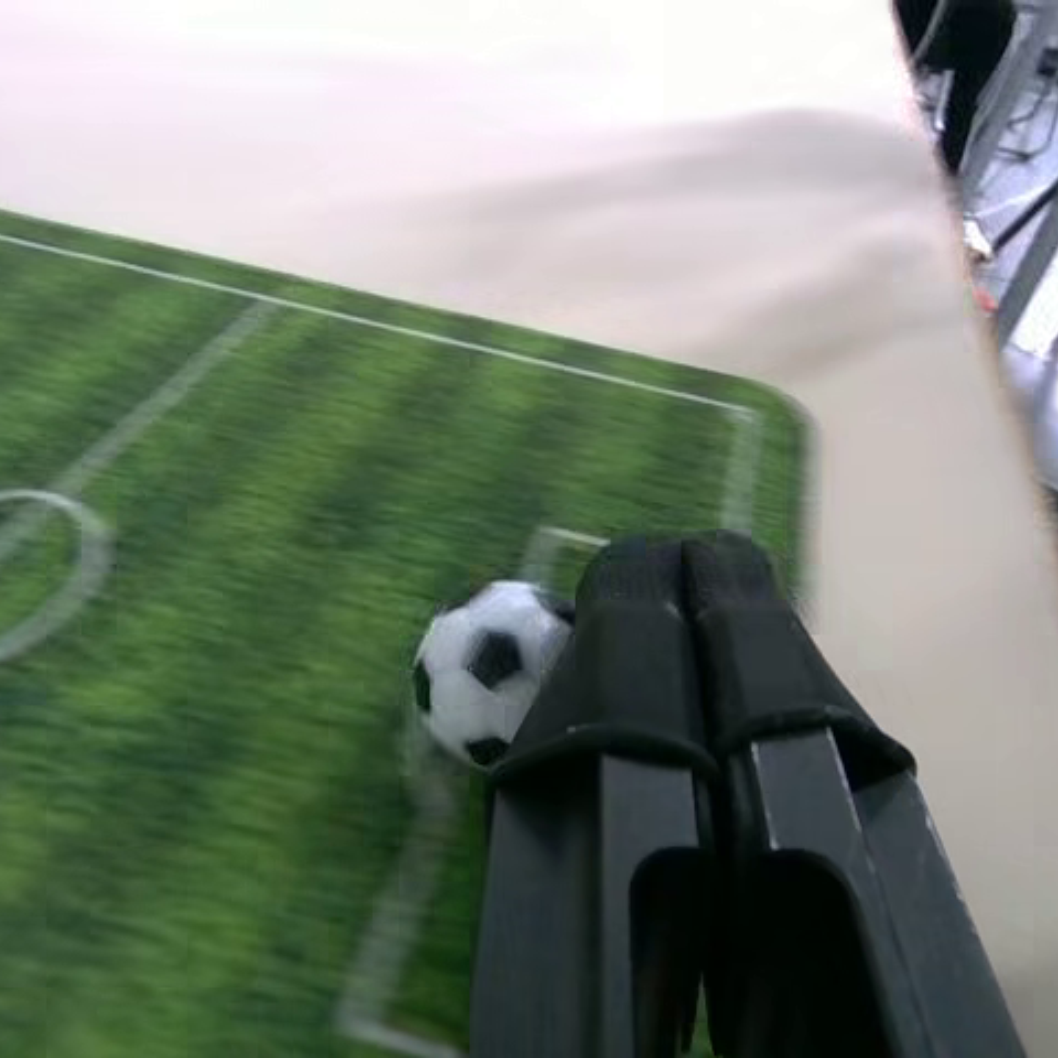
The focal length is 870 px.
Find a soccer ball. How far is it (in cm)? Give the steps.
Location: (486, 655)
Edges: (439, 744), (523, 583)
Size in pixels = sqrt((523 - 439)**2 + (744 - 583)**2) = 182 px
Physical size ~ 2.3 cm
Depth = focal length * physical size / size in pixels = 870 * 2.3 / 182 = 11.0 cm
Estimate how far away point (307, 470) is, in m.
0.15
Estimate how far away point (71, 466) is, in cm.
14.8
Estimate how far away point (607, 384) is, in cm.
18.7
